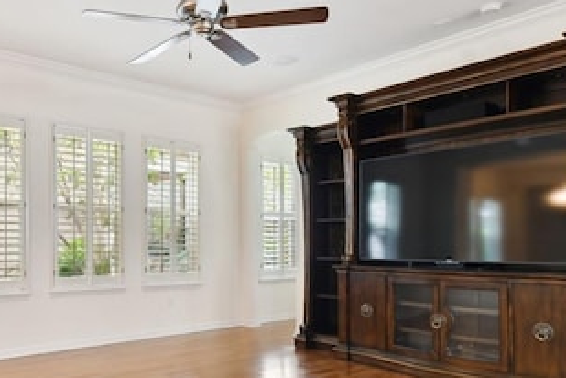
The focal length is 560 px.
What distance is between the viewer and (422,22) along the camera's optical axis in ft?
17.5

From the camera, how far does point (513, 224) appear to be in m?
4.74

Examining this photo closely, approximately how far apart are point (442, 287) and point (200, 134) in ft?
12.0

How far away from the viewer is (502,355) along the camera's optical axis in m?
4.56

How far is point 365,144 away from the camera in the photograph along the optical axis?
19.3ft

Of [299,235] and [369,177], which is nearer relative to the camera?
[369,177]

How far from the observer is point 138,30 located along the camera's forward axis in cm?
495

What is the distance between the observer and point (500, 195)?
4.83 metres

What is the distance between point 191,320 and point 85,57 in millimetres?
3403

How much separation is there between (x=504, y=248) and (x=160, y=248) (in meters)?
3.66

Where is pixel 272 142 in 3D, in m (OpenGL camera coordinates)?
(-0.20, 0.62, -7.90)

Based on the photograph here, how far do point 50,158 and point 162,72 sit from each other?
1580 millimetres

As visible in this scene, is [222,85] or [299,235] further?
[299,235]

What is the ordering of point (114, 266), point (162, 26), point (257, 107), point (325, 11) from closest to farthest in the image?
1. point (325, 11)
2. point (162, 26)
3. point (114, 266)
4. point (257, 107)

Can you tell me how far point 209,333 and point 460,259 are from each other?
3.22 m

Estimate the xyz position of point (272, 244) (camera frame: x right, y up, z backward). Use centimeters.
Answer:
(-19, -80, -800)

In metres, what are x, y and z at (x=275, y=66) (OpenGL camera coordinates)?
(-0.12, 1.29, -6.25)

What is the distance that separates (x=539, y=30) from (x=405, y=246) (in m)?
2.07

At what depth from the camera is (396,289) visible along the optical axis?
5.31 metres

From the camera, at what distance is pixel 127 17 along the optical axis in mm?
3442

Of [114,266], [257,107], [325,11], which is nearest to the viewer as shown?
[325,11]

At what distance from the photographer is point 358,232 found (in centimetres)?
577

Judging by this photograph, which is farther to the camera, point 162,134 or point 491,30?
point 162,134
